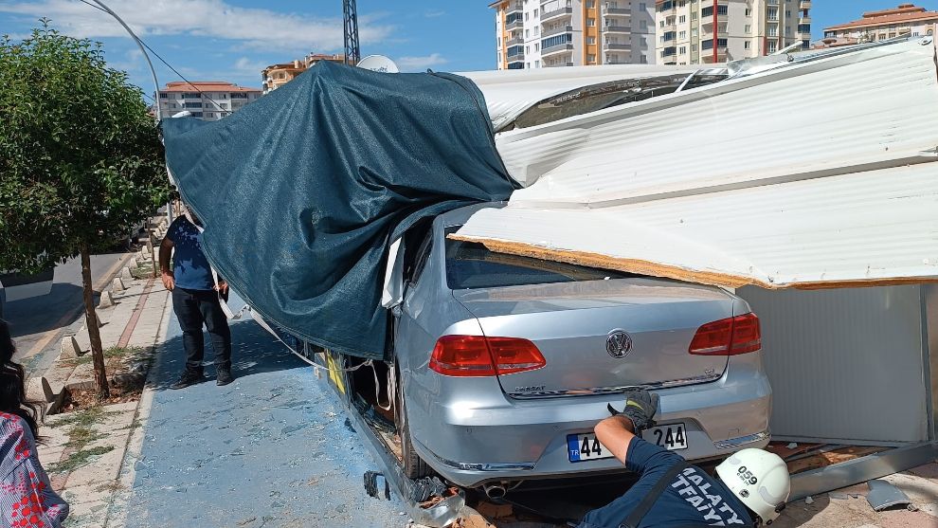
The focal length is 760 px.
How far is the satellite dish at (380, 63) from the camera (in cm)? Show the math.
Edge pixels: (356, 64), (399, 71)
Physical size: about 37.1 cm
Apparent size = sqrt((399 - 356)^2 + (71 - 64)^2) = 44 px
Depth = focal length * physical size / apparent size = 760 * 37.1 / 44 = 640.8 cm
